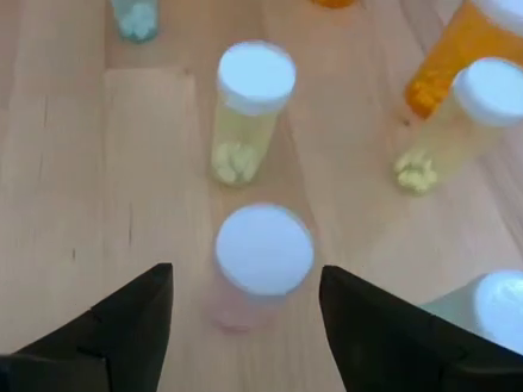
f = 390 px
(1) Suppose wrapping paper unrolled sideways across the frame reached the white cap at [255, 69] first and the yellowish bottle at [493, 99] second. Which edge, right or left, did it start at?
Solution: left
(2) A stop to keep the yellowish bottle at [493, 99] from being dragged toward the gripper should go on which side of the yellowish bottle at [493, 99], right or left, in the camera's view?
Solution: left
